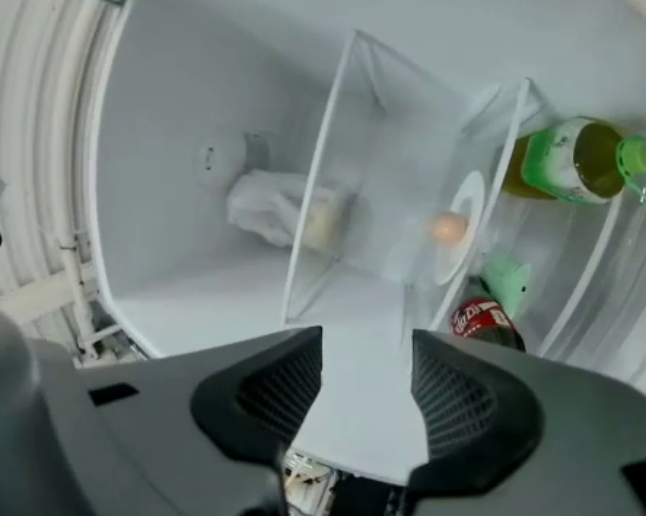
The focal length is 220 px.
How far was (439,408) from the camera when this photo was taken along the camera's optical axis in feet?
0.240

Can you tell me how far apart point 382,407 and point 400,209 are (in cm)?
40.1

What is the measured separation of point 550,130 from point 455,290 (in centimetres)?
24.8

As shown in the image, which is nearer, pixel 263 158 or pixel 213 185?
pixel 213 185

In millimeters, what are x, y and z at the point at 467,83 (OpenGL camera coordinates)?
(181, 229, -193)

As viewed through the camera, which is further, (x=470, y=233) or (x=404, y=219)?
(x=404, y=219)

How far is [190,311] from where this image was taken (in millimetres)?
328

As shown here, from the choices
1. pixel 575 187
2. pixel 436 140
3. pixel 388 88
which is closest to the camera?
pixel 575 187

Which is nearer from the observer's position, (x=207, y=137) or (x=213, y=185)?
(x=207, y=137)

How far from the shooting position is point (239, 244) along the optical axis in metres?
0.496

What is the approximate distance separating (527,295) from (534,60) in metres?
0.542

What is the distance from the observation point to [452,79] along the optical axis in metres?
0.199

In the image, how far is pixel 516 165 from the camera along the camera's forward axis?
0.775 feet

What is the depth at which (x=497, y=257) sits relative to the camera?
1.214 feet

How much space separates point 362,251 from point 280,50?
46.0 centimetres

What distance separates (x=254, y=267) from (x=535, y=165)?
525 mm

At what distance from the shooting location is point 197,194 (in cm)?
35.4

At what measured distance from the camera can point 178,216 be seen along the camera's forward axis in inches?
13.40

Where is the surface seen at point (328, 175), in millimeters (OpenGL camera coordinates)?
(9, 198, -511)

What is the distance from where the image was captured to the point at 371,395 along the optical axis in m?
0.261

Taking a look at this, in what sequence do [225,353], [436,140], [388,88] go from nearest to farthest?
[225,353], [388,88], [436,140]

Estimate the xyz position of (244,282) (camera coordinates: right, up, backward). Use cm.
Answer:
(-14.9, -4.7, -42.4)
